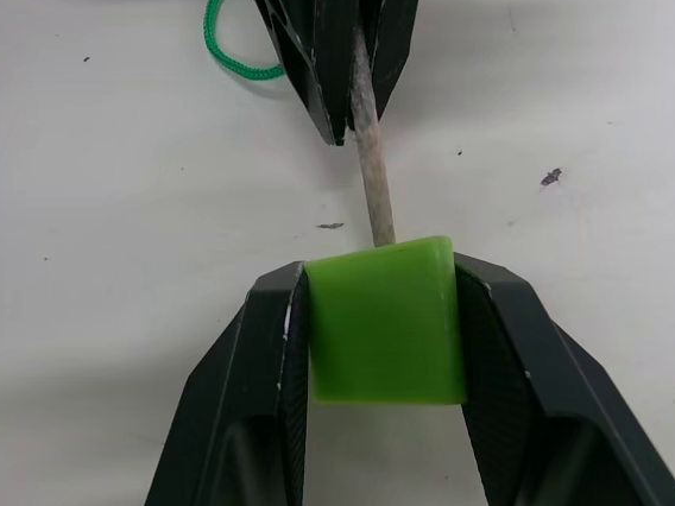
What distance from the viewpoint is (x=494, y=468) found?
0.237ft

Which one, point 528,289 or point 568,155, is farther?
point 568,155

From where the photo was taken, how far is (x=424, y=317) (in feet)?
0.263

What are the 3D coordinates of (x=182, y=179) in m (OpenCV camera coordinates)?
(-0.038, -0.018, 0.111)

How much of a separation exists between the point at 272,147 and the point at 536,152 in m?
0.067

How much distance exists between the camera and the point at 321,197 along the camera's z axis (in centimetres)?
11.3

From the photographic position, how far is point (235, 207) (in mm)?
111

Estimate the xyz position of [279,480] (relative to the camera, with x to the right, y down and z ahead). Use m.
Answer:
(-0.008, 0.032, 0.065)

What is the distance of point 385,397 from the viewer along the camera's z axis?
84 millimetres

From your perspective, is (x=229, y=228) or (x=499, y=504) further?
(x=229, y=228)

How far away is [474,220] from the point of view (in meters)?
0.111

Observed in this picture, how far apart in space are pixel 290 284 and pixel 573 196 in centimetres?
7.9

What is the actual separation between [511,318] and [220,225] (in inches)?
2.72

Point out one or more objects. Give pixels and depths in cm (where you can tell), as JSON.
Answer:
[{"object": "light green block", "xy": [386, 320], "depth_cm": 8.3}, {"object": "lace", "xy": [220, 51]}]

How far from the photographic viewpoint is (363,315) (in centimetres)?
8.5

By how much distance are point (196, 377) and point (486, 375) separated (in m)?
0.044

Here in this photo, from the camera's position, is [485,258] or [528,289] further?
[485,258]

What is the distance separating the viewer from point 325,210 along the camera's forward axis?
0.113 metres
